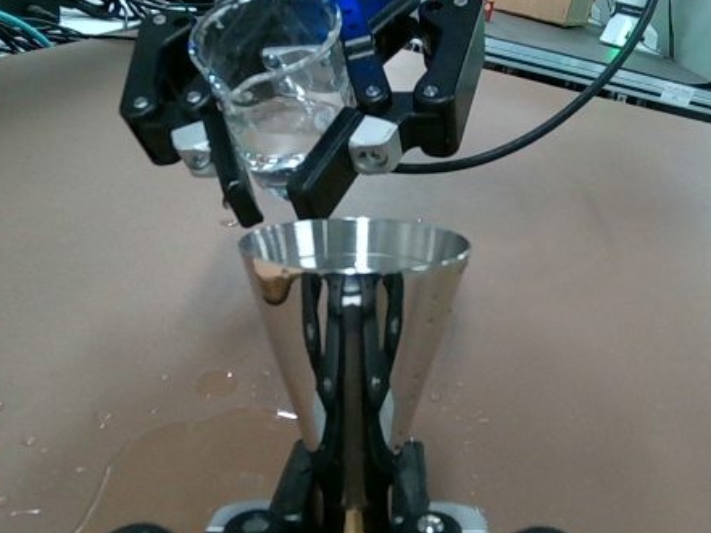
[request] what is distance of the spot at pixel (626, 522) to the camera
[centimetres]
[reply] 22.7 cm
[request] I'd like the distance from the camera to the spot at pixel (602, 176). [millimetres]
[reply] 631 mm
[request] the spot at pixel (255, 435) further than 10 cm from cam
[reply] Yes
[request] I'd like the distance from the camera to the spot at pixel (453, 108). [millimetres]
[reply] 200 mm
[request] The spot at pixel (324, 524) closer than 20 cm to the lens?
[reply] Yes
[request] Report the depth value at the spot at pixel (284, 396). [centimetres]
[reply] 25.8 cm
